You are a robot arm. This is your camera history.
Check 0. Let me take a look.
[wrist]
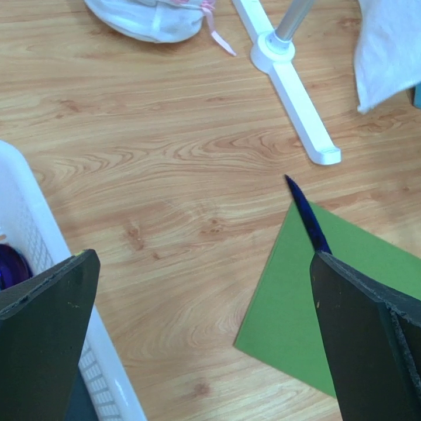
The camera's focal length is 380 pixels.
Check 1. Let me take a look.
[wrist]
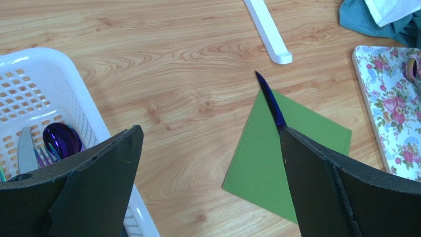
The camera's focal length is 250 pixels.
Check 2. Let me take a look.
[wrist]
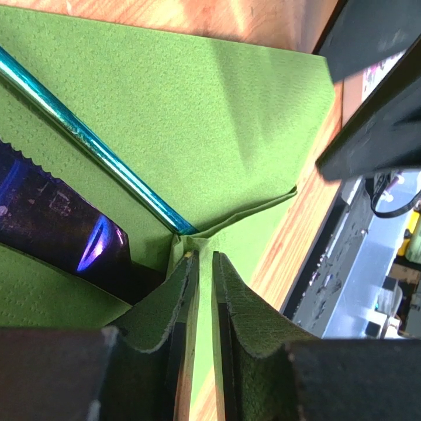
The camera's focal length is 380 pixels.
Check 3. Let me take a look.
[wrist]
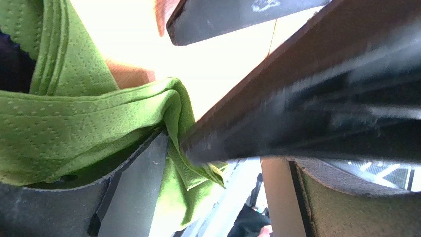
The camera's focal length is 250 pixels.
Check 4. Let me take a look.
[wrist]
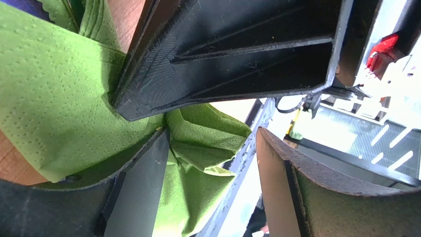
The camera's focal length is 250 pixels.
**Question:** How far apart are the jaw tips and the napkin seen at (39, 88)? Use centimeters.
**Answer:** 9.5 centimetres

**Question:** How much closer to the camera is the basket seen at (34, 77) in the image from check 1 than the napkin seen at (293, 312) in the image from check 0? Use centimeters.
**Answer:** 12.9 centimetres

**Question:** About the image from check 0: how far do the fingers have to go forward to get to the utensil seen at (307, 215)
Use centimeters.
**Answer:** 21.7 centimetres

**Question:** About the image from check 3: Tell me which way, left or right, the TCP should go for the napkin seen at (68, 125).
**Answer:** Left

